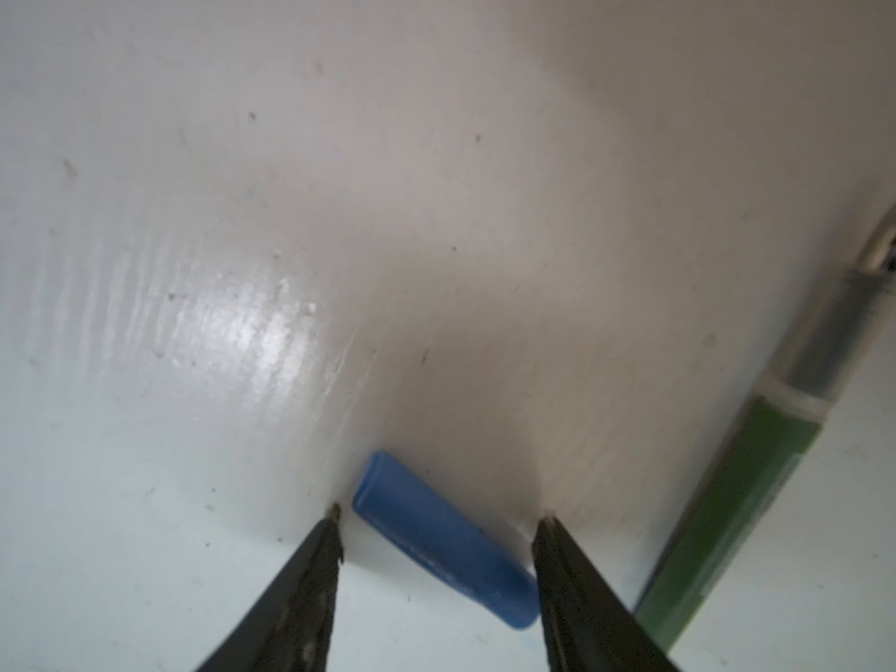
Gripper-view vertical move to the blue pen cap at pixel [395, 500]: up
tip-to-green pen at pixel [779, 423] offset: 7.8 centimeters to the right, then 3.1 centimeters up, then 0.4 centimeters forward
